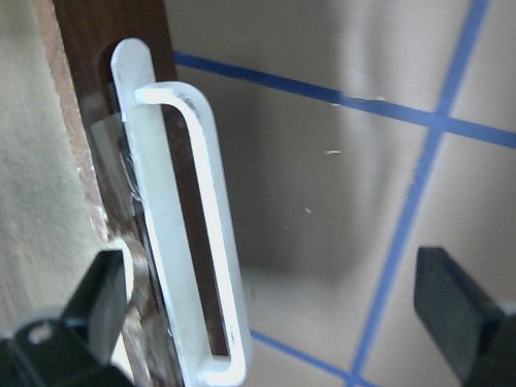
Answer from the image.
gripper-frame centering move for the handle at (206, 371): 0.027 m left and 0.097 m down
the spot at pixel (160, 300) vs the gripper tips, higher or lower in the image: lower
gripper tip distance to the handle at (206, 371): 0.123 m
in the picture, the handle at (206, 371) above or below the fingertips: below
